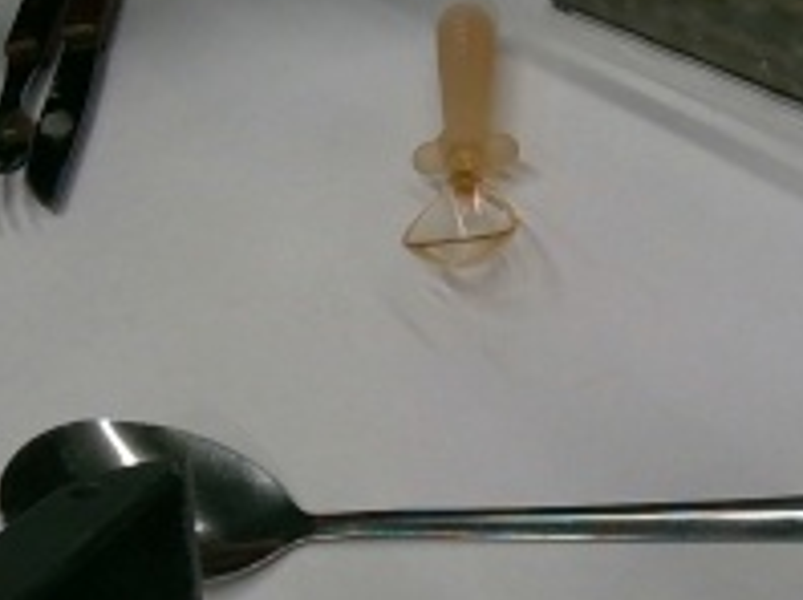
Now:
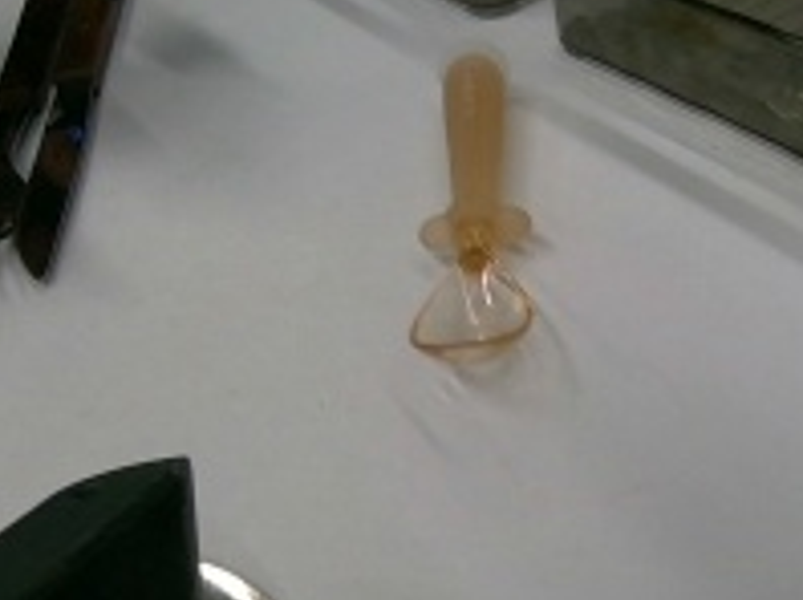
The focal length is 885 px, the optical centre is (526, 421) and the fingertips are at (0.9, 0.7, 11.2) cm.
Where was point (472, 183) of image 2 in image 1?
[463, 113]
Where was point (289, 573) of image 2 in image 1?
[284, 450]
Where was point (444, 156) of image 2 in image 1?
[436, 92]
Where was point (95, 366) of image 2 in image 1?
[103, 280]
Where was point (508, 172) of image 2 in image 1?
[497, 107]
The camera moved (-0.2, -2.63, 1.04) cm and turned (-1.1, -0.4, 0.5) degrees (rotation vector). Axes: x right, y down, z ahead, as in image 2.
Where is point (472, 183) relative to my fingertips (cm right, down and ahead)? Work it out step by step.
Match in image 1: (463, 113)
Lens distortion: small
With the camera's turn undone = (463, 113) rotated by (1.1, 0.4, -0.5) degrees = (466, 95)
Parallax in y = 95 - 183 = -88 px
Pixels from centre = 95 - 421 = -326 px
Depth = (focal length * move down - pixels from centre * move ahead) / parallax = (885 * (-2.63) - (-326) * 1.04) / (-88) = (-2327.55 - (-339.04)) / (-88) = -1988.51 / (-88) = 22.6 cm
Right of the camera = (x - centre x) * depth / focal length = (472 - 526) * 22.6 / 885 = -1.4 cm
Down from the camera = (y - centre y) * depth / focal length = (183 - 421) * 22.6 / 885 = -6.1 cm
From the fingertips = (right, down, depth) - fingertips = (-1.4, -6.1, 22.6) - (0.9, 0.7, 11.2) = (-2.3, -6.8, 11.4) cm
Is that point where the fingertips would close? no
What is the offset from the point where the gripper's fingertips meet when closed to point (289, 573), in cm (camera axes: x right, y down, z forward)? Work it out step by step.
Match in image 1: (284, 450)
Lens distortion: small
With the camera's turn undone = (284, 450) rotated by (1.1, 0.4, -0.5) degrees = (291, 435)
Parallax in y = 435 - 573 = -138 px
Pixels from centre = 435 - 421 = 14 px
Depth = (focal length * move down - pixels from centre * move ahead) / parallax = (885 * (-2.63) - 14 * 1.04) / (-138) = (-2327.55 - 14.56) / (-138) = -2342.11 / (-138) = 17.0 cm
Right of the camera = (x - centre x) * depth / focal length = (289 - 526) * 17.0 / 885 = -4.6 cm
Down from the camera = (y - centre y) * depth / focal length = (573 - 421) * 17.0 / 885 = 2.9 cm
From the fingertips = (right, down, depth) - fingertips = (-4.6, 2.9, 17.0) - (0.9, 0.7, 11.2) = (-5.5, 2.2, 5.8) cm
Is that point where the fingertips would close? no
